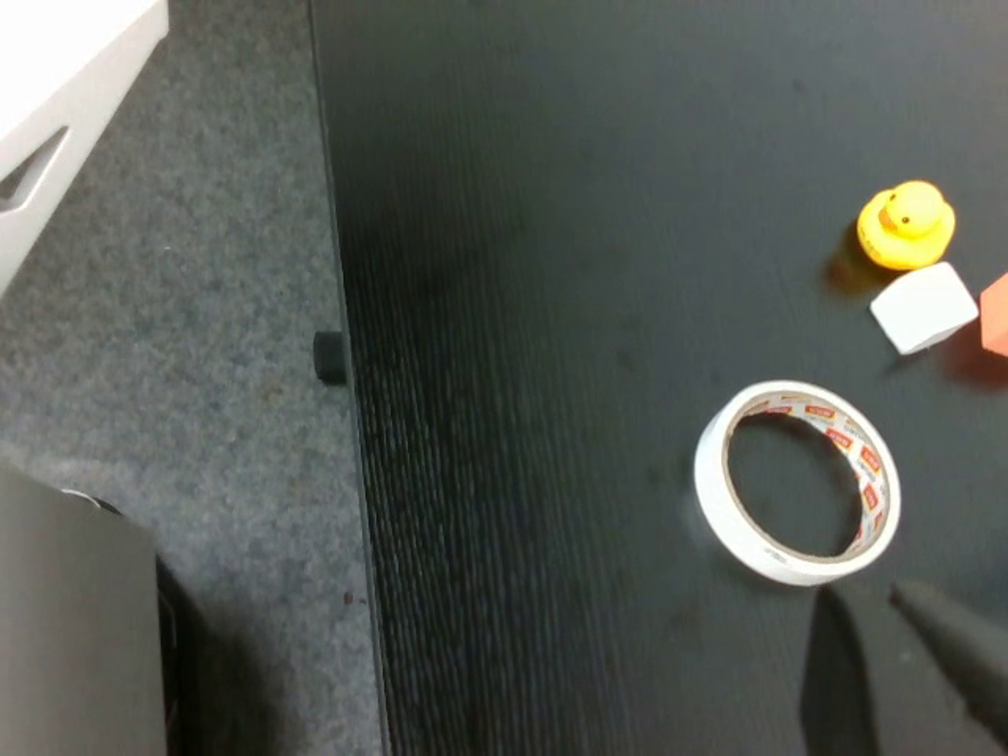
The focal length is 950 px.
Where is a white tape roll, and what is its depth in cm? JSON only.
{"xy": [807, 402], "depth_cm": 45.6}
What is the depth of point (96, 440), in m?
1.06
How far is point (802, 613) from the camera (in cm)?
42.0
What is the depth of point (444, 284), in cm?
43.2
